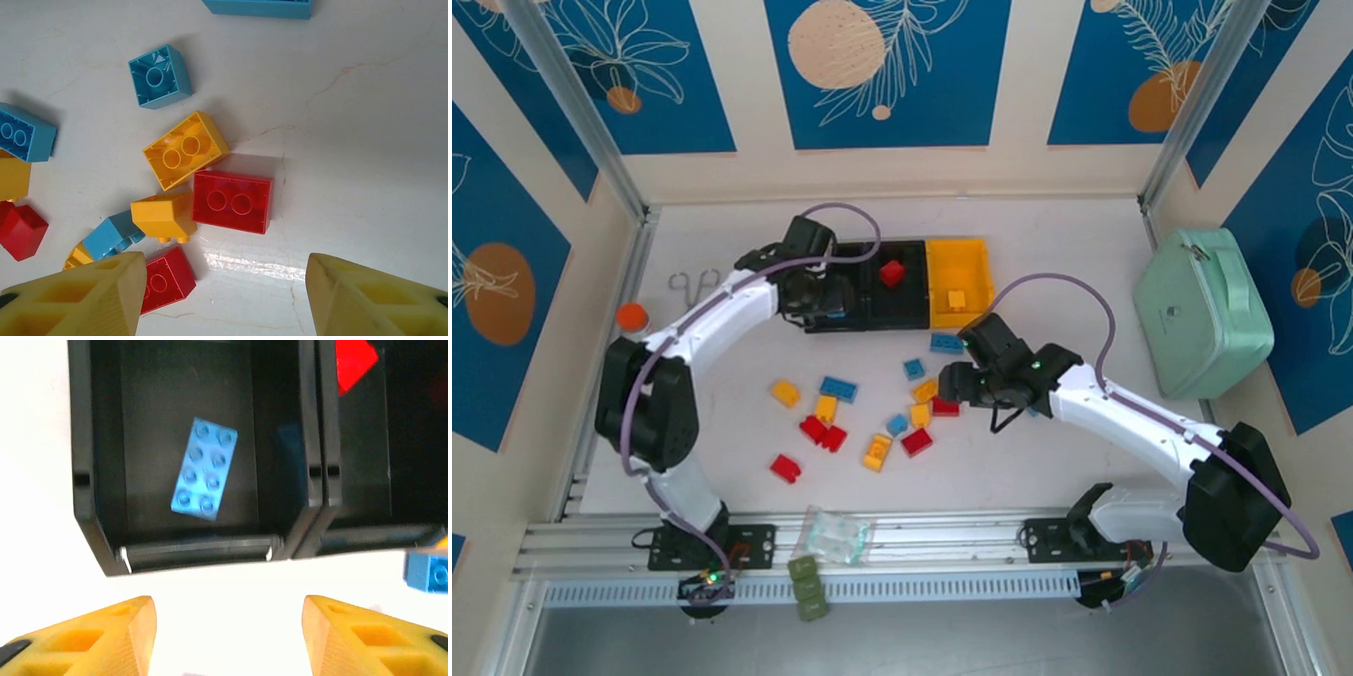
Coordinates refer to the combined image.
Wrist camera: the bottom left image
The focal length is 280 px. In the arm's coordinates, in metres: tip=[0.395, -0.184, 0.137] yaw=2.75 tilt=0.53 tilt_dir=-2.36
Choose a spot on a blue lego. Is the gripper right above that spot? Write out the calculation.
Blue lego: at (204, 468)
Spot straight below the gripper: (199, 567)
Error right in the image ≈ 0.006 m
Error up in the image ≈ 0.065 m
Image right, in the arm's axes = (cos(yaw), sin(yaw)) = (cos(2.75), sin(2.75)) = (-0.924, 0.382)
Image up, in the arm's axes = (-sin(yaw), cos(yaw)) = (-0.382, -0.924)
Move = error right × image right + error up × image up = 0.006 × (-0.924, 0.382) + 0.065 × (-0.382, -0.924) = (-0.030, -0.058) m
Target = tip + move = (0.395, -0.184) + (-0.030, -0.058) = (0.365, -0.242) m
Distance to move = √((-0.030)² + (-0.058)²) = 0.065 m
Lined up (within 0.02 m)? 0.065 ≥ 0.02, so no
